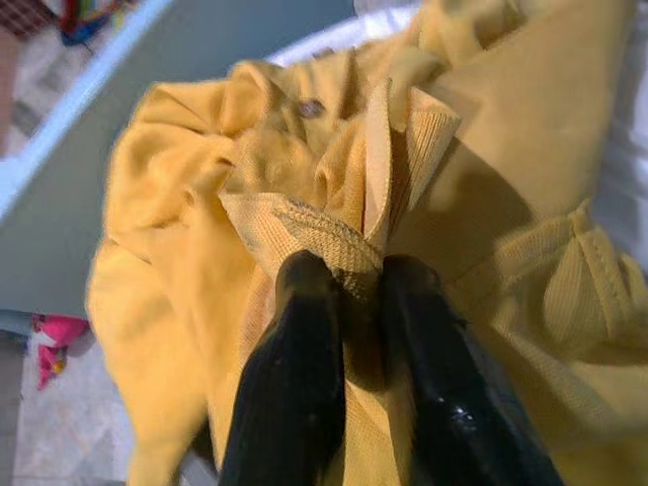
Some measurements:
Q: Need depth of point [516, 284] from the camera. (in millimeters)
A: Approx. 112 millimeters.
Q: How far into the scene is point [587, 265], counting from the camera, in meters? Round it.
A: Approx. 0.11 meters.
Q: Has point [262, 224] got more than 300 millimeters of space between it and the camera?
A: No.
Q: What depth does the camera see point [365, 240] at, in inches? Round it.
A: Approx. 3 inches.
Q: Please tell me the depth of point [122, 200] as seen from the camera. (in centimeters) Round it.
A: Approx. 24 centimeters.
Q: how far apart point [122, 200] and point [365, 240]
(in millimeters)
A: Approx. 200 millimeters.
